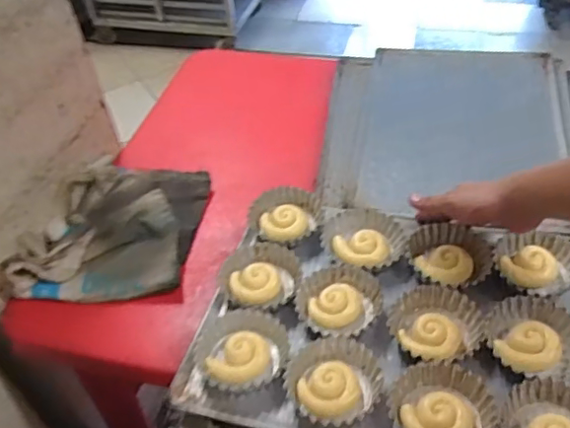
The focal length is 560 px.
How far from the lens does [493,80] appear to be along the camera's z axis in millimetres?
1027

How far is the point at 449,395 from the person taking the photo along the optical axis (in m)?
0.546

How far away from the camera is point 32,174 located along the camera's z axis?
0.815 m

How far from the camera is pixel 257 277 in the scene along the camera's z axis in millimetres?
676

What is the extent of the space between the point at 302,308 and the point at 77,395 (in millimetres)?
541

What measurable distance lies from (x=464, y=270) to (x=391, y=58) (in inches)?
23.55

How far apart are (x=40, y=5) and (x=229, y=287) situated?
474 millimetres

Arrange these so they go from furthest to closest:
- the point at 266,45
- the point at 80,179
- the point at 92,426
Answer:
1. the point at 266,45
2. the point at 92,426
3. the point at 80,179

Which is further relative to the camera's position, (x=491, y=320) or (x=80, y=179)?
(x=80, y=179)

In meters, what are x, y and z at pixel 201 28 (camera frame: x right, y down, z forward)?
(-0.408, -0.910, 2.754)

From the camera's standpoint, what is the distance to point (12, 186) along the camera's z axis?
0.783 metres

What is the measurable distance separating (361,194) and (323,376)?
351mm

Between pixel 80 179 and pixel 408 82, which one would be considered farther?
pixel 408 82

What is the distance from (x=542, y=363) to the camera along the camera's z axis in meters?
0.567

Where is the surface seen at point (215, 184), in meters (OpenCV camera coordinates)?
(-0.116, -0.048, 0.937)

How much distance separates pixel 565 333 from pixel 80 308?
60.1 cm

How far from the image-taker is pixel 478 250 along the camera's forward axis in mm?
698

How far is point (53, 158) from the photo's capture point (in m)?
0.851

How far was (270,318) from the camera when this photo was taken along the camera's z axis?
2.066ft

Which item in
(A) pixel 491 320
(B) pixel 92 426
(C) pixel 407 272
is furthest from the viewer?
(B) pixel 92 426

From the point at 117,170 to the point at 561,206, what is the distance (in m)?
0.685

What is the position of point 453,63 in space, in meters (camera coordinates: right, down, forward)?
(0.323, -0.289, 1.080)

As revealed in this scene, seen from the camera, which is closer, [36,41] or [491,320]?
[491,320]
